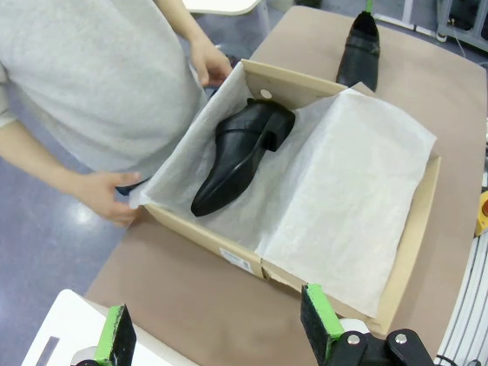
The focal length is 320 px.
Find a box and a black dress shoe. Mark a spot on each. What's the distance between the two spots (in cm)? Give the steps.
Box: at (293, 89), depth ≈ 55.8 cm
Black dress shoe: at (257, 129), depth ≈ 53.1 cm
Difference across the image ≈ 11.6 cm
Depth difference = 55.8 − 53.1 = 2.7 cm
Distance = √(difference across the image² + depth difference²) = √(11.6² + 2.7²) = 11.9 cm
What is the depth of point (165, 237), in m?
0.576
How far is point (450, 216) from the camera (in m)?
0.455
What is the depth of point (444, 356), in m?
0.452
